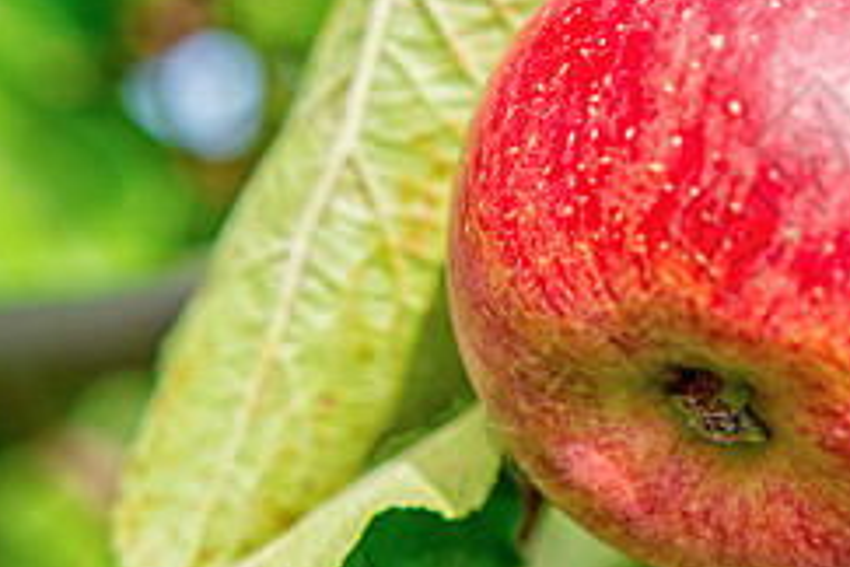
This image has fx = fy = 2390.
<question>How far back from the lens is the red apple at [806, 246] (millimeters)? Use a full sentence.</question>
<answer>By my estimate, the red apple at [806, 246] is 225 millimeters from the camera.</answer>
<question>In the actual world, the red apple at [806, 246] is how far from the apple calyx at [715, 407] (millimeters)? Use a full sentence.</question>
<answer>The Euclidean distance from the red apple at [806, 246] to the apple calyx at [715, 407] measures 24 millimeters.</answer>
<question>What's the camera depth reading for the apple calyx at [715, 407] (millimeters)? Use a full sentence.</question>
<answer>Along the camera's viewing axis, the apple calyx at [715, 407] is 240 millimeters out.</answer>
<question>What's the camera's distance to point [271, 208] (millimeters)? Use a full sentence.</question>
<answer>Seen from the camera, point [271, 208] lies at a depth of 288 millimeters.</answer>
<question>Please tell me whether point [418, 344] or point [680, 383] is farther from the camera. Use a full sentence.</question>
<answer>Between point [418, 344] and point [680, 383], the more distant from the lens is point [418, 344].</answer>
